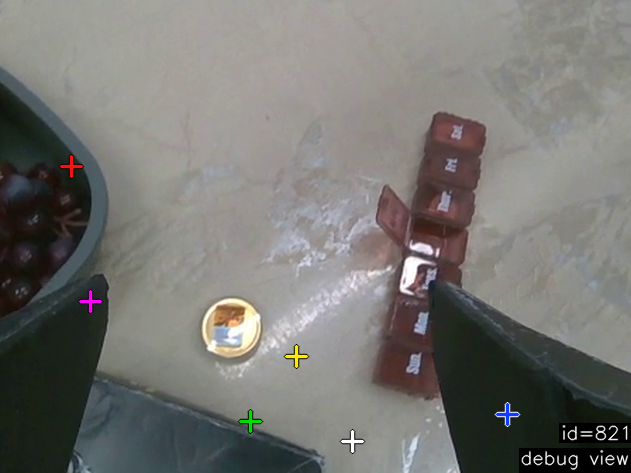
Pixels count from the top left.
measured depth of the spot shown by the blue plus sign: 98 millimeters
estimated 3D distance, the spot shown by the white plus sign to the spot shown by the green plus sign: 63 millimeters
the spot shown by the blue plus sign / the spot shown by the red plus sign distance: 310 millimeters
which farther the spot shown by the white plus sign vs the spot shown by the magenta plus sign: The spot shown by the white plus sign
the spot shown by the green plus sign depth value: 336 millimeters
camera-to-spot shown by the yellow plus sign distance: 352 millimeters
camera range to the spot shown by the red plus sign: 334 millimeters
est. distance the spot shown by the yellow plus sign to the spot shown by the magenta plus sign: 232 millimeters
